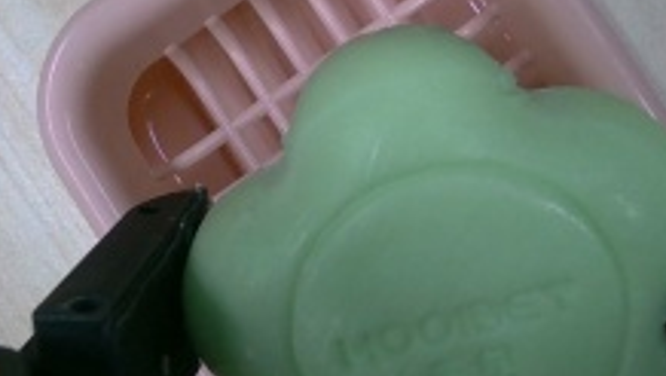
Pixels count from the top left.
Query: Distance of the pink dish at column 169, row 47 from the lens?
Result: 0.112 m
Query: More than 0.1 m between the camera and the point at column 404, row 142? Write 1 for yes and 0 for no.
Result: 0
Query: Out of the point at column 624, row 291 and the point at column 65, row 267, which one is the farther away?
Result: the point at column 65, row 267
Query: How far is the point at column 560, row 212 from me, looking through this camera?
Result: 0.067 m
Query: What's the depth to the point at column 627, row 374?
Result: 0.072 m
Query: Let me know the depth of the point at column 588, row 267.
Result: 0.068 m
